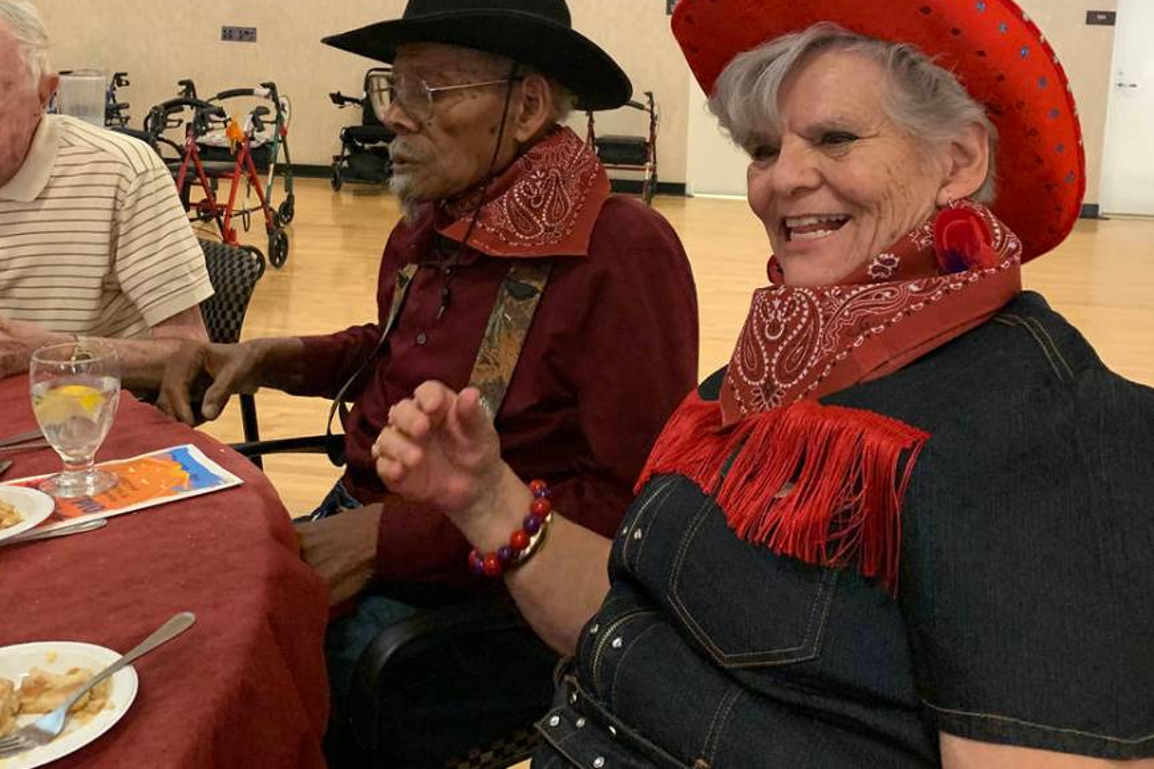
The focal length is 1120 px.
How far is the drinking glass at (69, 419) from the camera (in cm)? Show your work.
Edge pixels: (72, 341), (82, 498)
True span ≈ 20.5 cm
Span in pixels = √((82 - 72)² + (498 - 341)²) = 157 px
Depth = focal length · true span / span in pixels = 1120 · 20.5 / 157 = 146.2 cm
